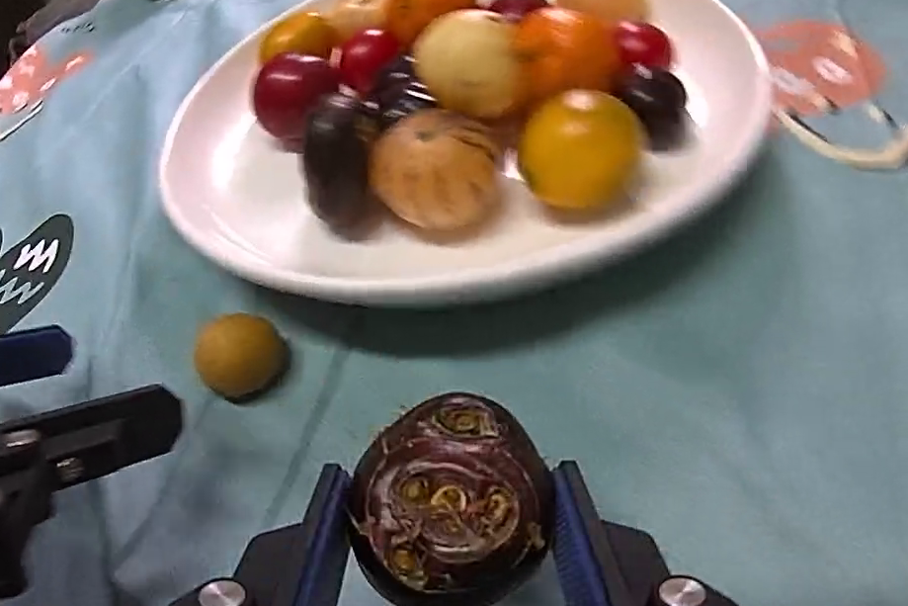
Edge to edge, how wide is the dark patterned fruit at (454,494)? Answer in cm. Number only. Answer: 4.0
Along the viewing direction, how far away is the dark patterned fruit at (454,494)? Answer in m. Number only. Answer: 0.107
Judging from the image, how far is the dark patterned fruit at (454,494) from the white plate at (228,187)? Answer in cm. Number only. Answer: 18.9
